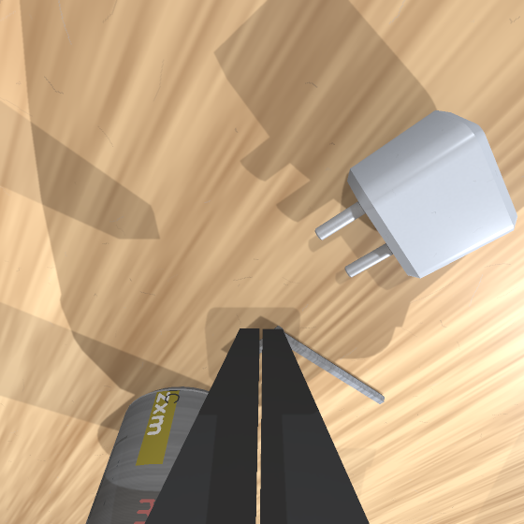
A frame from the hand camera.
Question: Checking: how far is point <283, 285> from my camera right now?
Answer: I'd estimate 5.4 inches.

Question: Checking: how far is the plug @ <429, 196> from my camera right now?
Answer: I'd estimate 3.5 inches.

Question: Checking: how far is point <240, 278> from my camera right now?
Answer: I'd estimate 5.4 inches.

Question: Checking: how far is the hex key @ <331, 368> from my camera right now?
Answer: I'd estimate 6.3 inches.

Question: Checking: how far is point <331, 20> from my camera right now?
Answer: I'd estimate 3.5 inches.

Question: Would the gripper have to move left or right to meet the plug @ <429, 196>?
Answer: I'm going with right.

